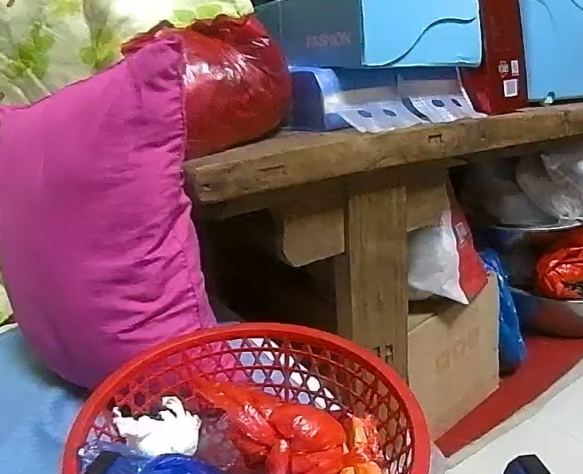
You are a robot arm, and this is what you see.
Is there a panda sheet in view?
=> No
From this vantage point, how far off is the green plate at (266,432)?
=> No green plate in view, so I can't say.
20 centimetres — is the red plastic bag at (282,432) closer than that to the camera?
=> No
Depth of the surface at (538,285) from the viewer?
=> The depth is 106.0 centimetres.
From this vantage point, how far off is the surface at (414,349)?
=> The depth is 80.1 centimetres.
